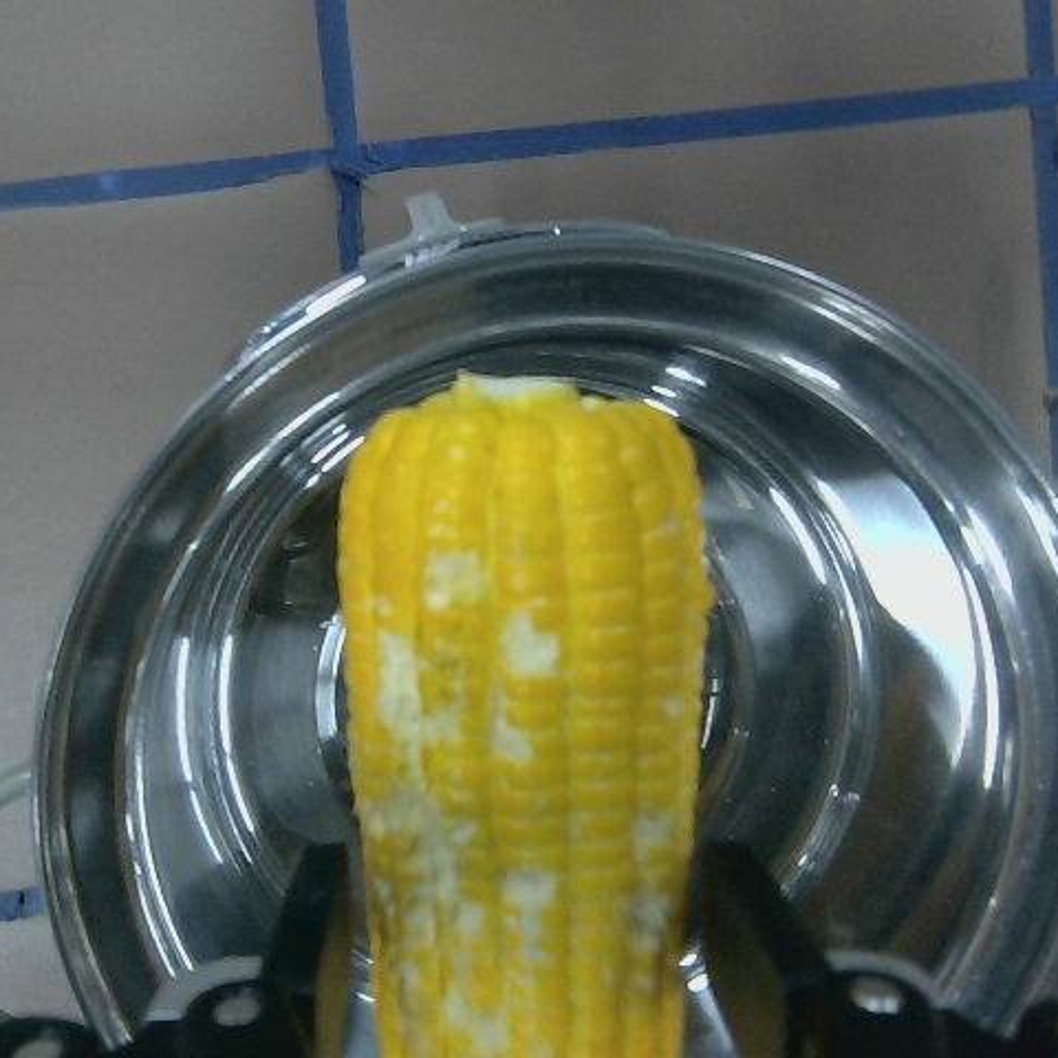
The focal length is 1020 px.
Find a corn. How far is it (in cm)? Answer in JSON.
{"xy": [527, 589], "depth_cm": 14.0}
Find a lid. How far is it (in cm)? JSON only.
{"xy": [889, 761], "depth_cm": 28.0}
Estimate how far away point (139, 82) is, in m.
0.33
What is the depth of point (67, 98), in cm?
33.3
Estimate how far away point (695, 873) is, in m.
0.16
